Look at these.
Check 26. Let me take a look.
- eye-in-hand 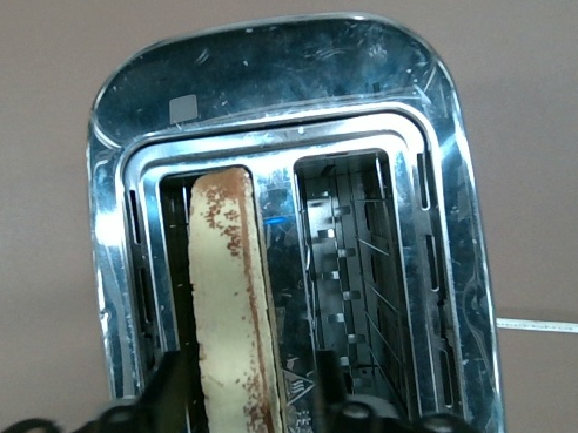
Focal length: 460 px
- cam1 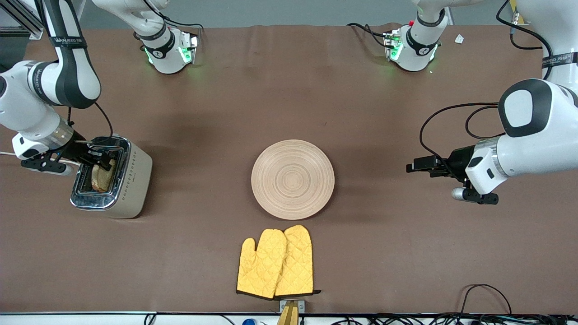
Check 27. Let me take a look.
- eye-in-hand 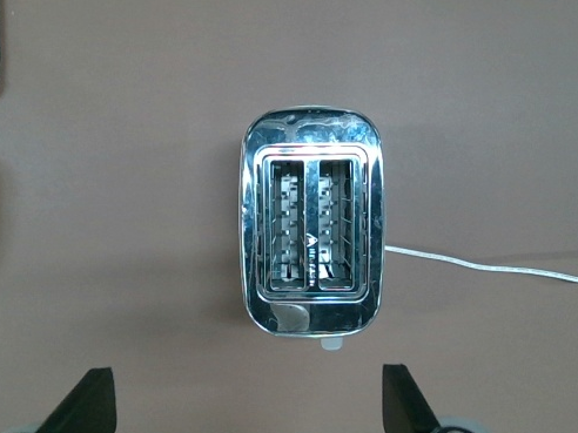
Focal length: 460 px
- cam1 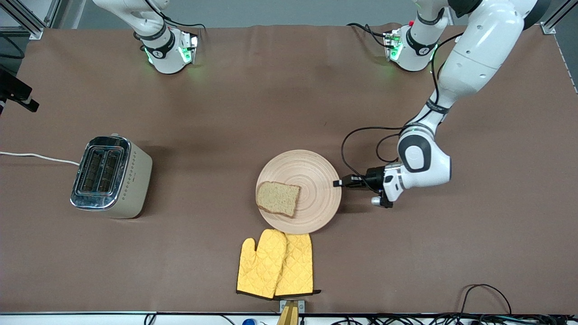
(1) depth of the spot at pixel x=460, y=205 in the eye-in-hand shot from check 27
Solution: Close to 666mm.
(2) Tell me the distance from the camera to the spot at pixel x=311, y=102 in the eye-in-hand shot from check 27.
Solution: Around 656mm.
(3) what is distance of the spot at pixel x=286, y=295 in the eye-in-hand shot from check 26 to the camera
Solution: Roughly 175mm from the viewpoint.
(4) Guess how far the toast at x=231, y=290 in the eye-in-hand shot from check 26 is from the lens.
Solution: Its depth is about 134mm.
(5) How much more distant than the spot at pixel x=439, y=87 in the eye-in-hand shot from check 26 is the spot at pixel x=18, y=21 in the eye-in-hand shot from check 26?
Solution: Around 188mm, I think.
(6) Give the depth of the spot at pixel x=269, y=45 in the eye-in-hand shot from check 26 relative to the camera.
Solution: 169mm.
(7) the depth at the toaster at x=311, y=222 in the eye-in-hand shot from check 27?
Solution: Somewhere near 489mm.
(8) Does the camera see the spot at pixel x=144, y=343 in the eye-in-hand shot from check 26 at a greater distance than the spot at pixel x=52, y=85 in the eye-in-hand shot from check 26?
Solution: No
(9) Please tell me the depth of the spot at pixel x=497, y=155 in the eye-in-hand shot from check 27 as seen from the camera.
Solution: About 660mm.
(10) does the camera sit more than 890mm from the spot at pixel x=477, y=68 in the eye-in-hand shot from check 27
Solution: No
